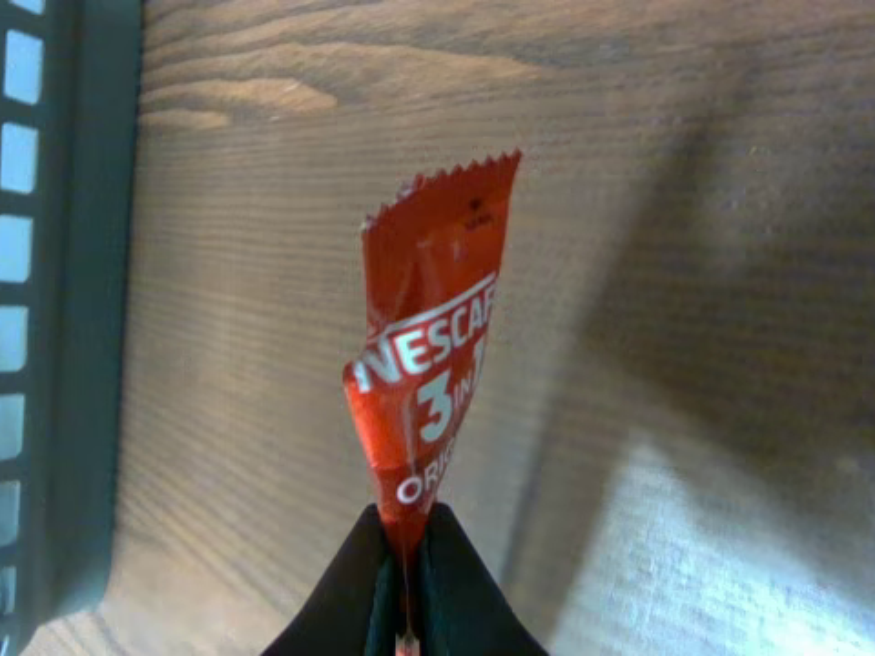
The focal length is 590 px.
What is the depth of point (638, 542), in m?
0.132
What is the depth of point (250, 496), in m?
0.222
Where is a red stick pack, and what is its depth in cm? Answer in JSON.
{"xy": [434, 237], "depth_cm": 7.8}
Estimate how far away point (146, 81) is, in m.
0.280
